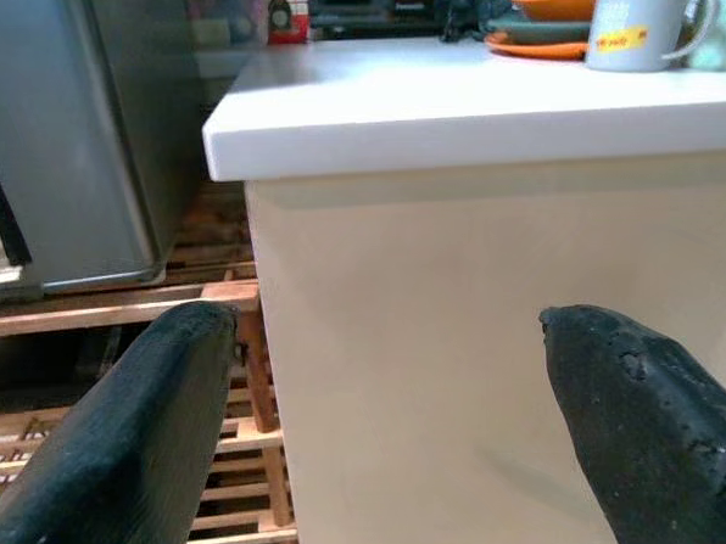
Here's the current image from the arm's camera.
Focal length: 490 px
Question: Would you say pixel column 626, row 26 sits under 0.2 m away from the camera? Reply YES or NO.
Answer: NO

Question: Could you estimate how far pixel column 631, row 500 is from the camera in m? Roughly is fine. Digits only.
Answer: 0.07

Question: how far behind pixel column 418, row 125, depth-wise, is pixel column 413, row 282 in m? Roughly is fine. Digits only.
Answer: 0.07

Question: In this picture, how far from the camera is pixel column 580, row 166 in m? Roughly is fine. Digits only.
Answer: 0.37

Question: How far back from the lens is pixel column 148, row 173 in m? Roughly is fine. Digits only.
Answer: 0.45

